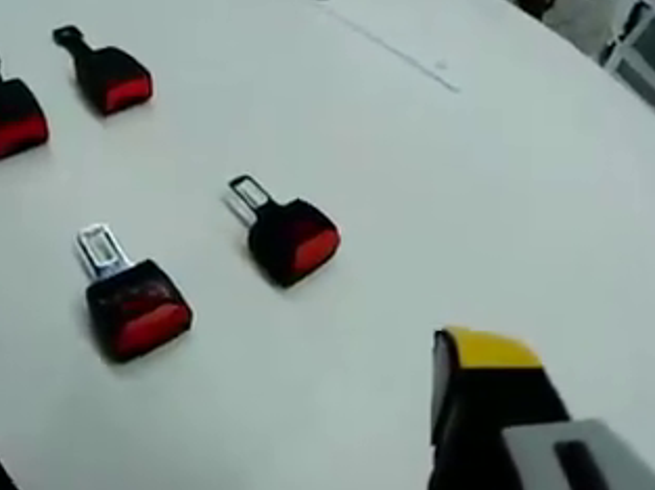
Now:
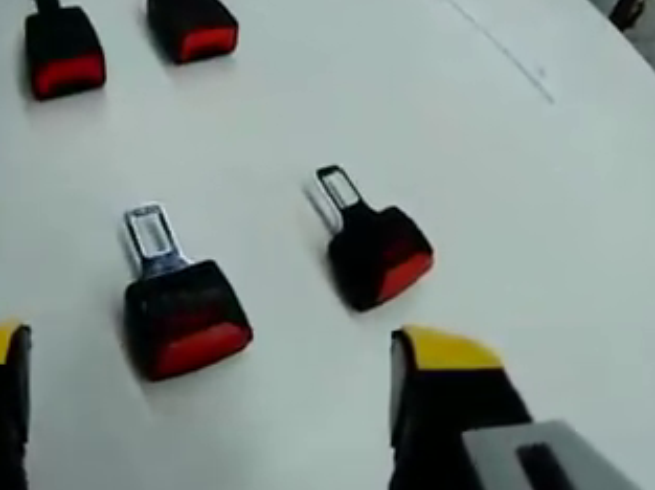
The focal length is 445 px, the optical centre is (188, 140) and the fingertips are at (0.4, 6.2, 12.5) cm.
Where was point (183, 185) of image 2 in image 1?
[121, 209]
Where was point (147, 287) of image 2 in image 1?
[102, 288]
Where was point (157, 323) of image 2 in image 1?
[114, 315]
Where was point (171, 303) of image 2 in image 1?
[123, 298]
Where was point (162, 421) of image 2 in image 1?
[127, 396]
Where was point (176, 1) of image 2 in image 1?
[99, 63]
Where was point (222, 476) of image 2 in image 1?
[184, 441]
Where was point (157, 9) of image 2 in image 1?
[84, 72]
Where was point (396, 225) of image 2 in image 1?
[302, 213]
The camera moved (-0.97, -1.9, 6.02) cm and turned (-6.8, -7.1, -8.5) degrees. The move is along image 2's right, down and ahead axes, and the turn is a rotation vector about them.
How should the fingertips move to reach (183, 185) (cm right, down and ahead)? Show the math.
In image 1: (121, 209)
Lens distortion: small
Corrected for the turn = (121, 209) rotated by (6.8, 7.1, 8.5) degrees = (172, 149)
Shift in y = 149 - 185 = -36 px
Pixels from centre = 149 - 140 = 9 px
Depth = (focal length * move down - pixels from centre * move ahead) / shift = (445 * (-1.9) - 9 * 6.02) / (-36) = (-845.5 - 54.18) / (-36) = -899.68 / (-36) = 25.0 cm
Right of the camera = (x - centre x) * depth / focal length = (183 - 188) * 25.0 / 445 = -0.3 cm
Down from the camera = (y - centre y) * depth / focal length = (185 - 140) * 25.0 / 445 = 2.5 cm
From the fingertips = (right, down, depth) - fingertips = (-0.3, 2.5, 25.0) - (0.4, 6.2, 12.5) = (-0.7, -3.7, 12.5) cm
If I closed now, would that point be between the fingertips? no
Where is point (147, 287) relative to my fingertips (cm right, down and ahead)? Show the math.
In image 1: (102, 288)
Lens distortion: small
Corrected for the turn = (102, 288) rotated by (6.8, 7.1, 8.5) degrees = (144, 220)
Shift in y = 220 - 287 = -67 px
Pixels from centre = 220 - 140 = 80 px
Depth = (focal length * move down - pixels from centre * move ahead) / shift = (445 * (-1.9) - 80 * 6.02) / (-67) = (-845.5 - 481.6) / (-67) = -1327.1 / (-67) = 19.8 cm
Right of the camera: about -1.9 cm
Down from the camera: about 6.9 cm
From the fingertips = (right, down, depth) - fingertips = (-1.9, 6.9, 19.8) - (0.4, 6.2, 12.5) = (-2.3, 0.7, 7.3) cm
If I closed now, would that point be between the fingertips? no
